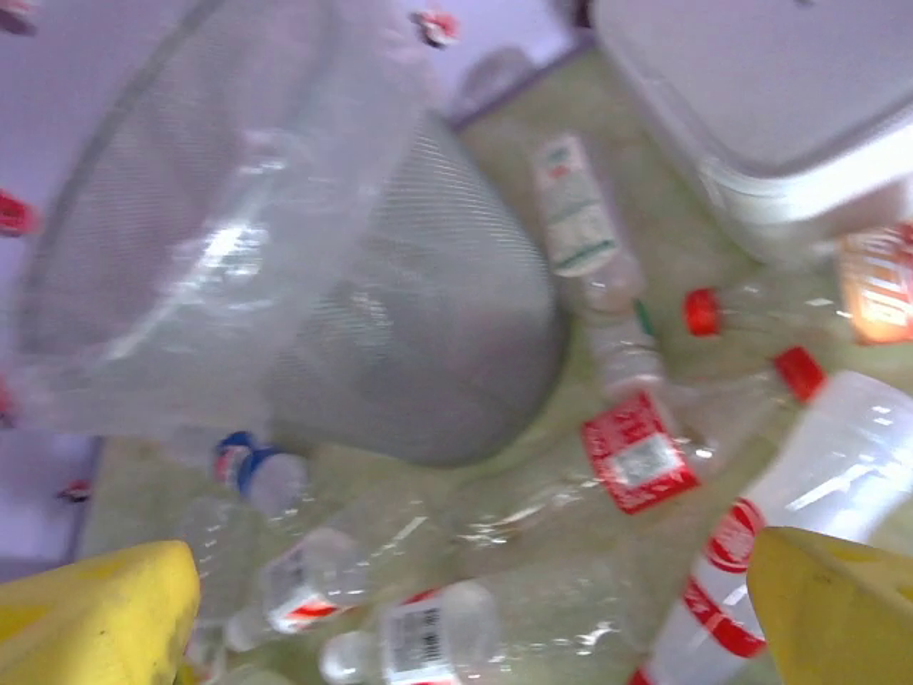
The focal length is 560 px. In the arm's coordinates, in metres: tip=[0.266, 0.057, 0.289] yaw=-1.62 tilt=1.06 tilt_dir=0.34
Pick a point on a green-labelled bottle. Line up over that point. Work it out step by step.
Green-labelled bottle: pixel (569, 214)
Where the gripper would land: (764, 616)
Offset right in the picture ≈ -0.050 m
Offset up in the picture ≈ 0.255 m
Picture right, in the arm's axes = (cos(yaw), sin(yaw)) = (cos(-1.62), sin(-1.62)) = (-0.049, -0.999)
Picture up, in the arm's axes = (-sin(yaw), cos(yaw)) = (0.999, -0.049)
Move = offset right × picture right + offset up × picture up = -0.050 × (-0.049, -0.999) + 0.255 × (0.999, -0.049) = (0.257, 0.037) m
Target = tip + move = (0.266, 0.057) + (0.257, 0.037) = (0.523, 0.094) m
Distance to move = √(0.257² + 0.037²) = 0.260 m
Lined up to begin with (within 0.02 m)? 0.260 ≥ 0.02, so no
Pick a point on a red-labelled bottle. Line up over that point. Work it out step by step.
Red-labelled bottle: pixel (634, 455)
Where the gripper would land: (764, 616)
Offset right in the picture ≈ -0.036 m
Offset up in the picture ≈ 0.080 m
Picture right, in the arm's axes = (cos(yaw), sin(yaw)) = (cos(-1.62), sin(-1.62)) = (-0.049, -0.999)
Picture up, in the arm's axes = (-sin(yaw), cos(yaw)) = (0.999, -0.049)
Move = offset right × picture right + offset up × picture up = -0.036 × (-0.049, -0.999) + 0.080 × (0.999, -0.049) = (0.082, 0.032) m
Target = tip + move = (0.266, 0.057) + (0.082, 0.032) = (0.348, 0.089) m
Distance to move = √(0.082² + 0.032²) = 0.088 m
Lined up to begin with (within 0.02 m)? 0.088 ≥ 0.02, so no
